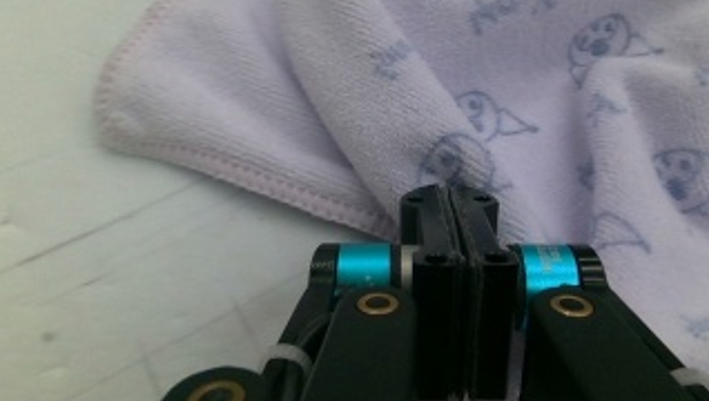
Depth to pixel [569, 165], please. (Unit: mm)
124 mm
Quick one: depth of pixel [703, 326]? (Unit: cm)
9 cm
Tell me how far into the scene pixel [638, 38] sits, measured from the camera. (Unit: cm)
14 cm
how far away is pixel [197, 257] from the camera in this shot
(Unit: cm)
11 cm
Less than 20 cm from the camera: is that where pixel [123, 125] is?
Yes
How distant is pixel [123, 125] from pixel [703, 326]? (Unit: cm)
14 cm
